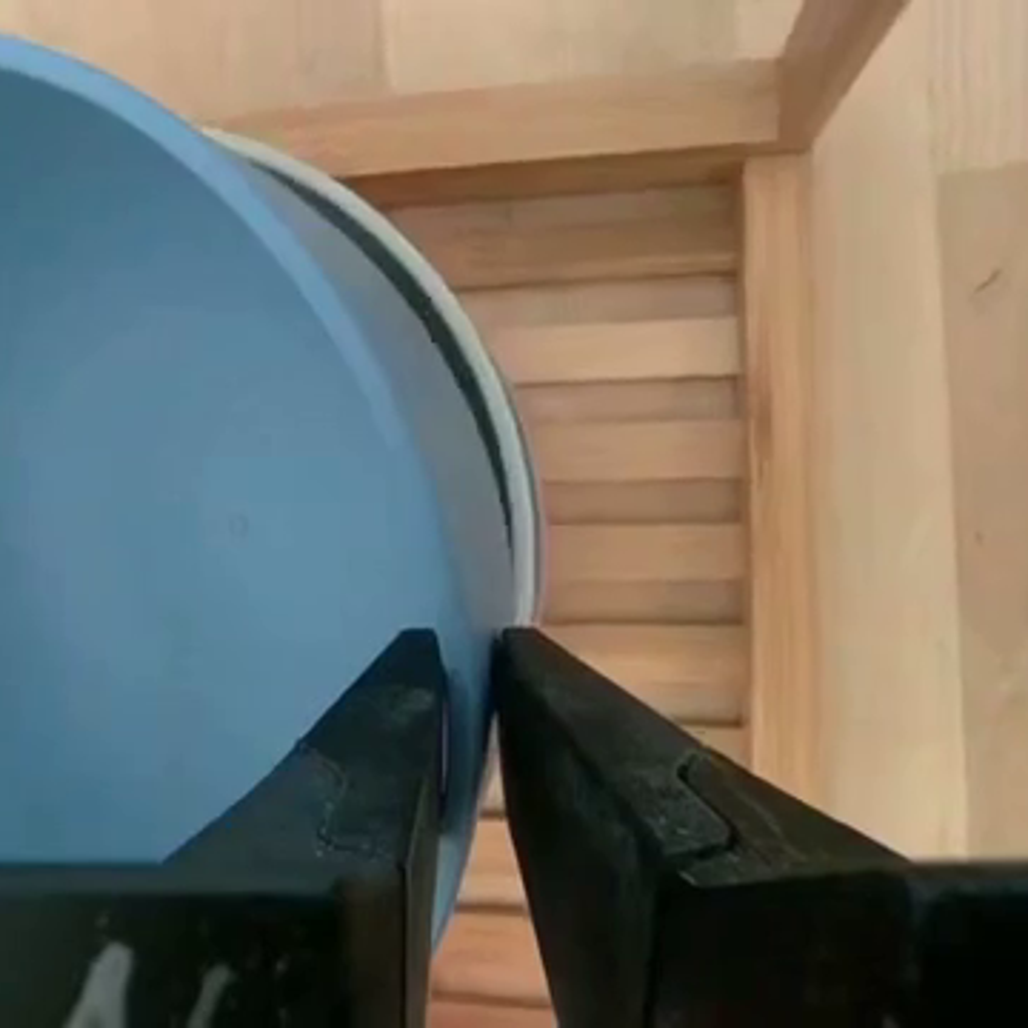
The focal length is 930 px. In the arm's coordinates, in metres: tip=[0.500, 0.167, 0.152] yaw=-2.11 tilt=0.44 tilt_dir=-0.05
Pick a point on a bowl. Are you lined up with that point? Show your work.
Bowl: pixel (129, 543)
Where the gripper would land: (549, 611)
Gap right in the image ≈ -0.072 m
Gap up in the image ≈ 0.017 m
Image right, in the arm's axes = (cos(yaw), sin(yaw)) = (cos(-2.11), sin(-2.11)) = (-0.513, -0.858)
Image up, in the arm's axes = (-sin(yaw), cos(yaw)) = (0.858, -0.513)
Move = gap right × image right + gap up × image up = -0.072 × (-0.513, -0.858) + 0.017 × (0.858, -0.513) = (0.052, 0.053) m
Target = tip + move = (0.500, 0.167) + (0.052, 0.053) = (0.552, 0.220) m
Length of the move = √(0.052² + 0.053²) = 0.074 m
Lined up (within 0.02 m)? 0.074 ≥ 0.02, so no
